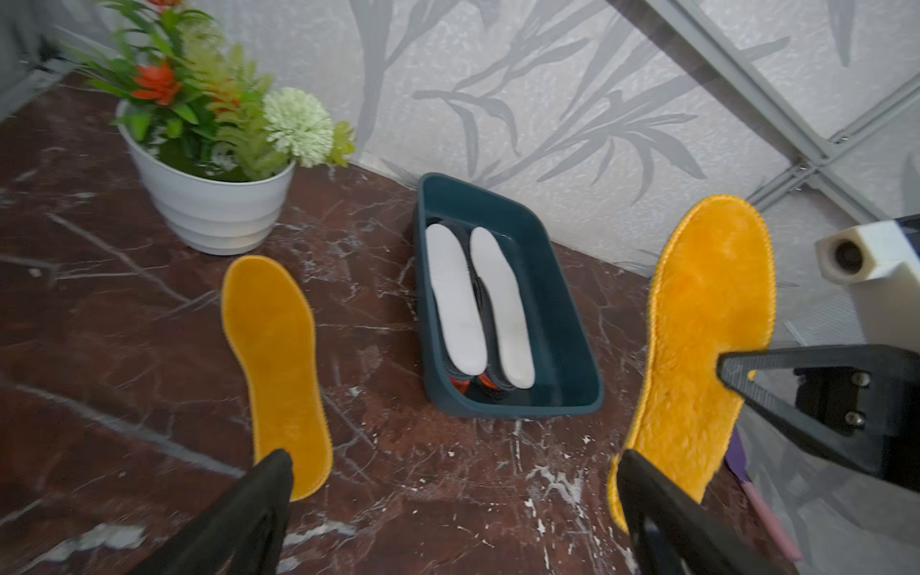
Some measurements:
**Mirror this picture across its vertical midline: is the plant pot at pixel 222,216 now right or left of centre?**
right

**If the gripper visits the white insole at pixel 490,262 and then comes home, is the outward part of the trip rightward as seen from the wrist camera?**
yes

**If a robot sorting these two by position mixed up its rule and ordered them right-to-left instead of left-to-right, which comes first, the white insole at pixel 490,262 or the yellow insole at pixel 270,328?**
the white insole

**If the gripper slid straight sideways into the yellow insole at pixel 270,328, which side of the yellow insole at pixel 270,328, as the camera sees it, would take the hit, left or right?**
right

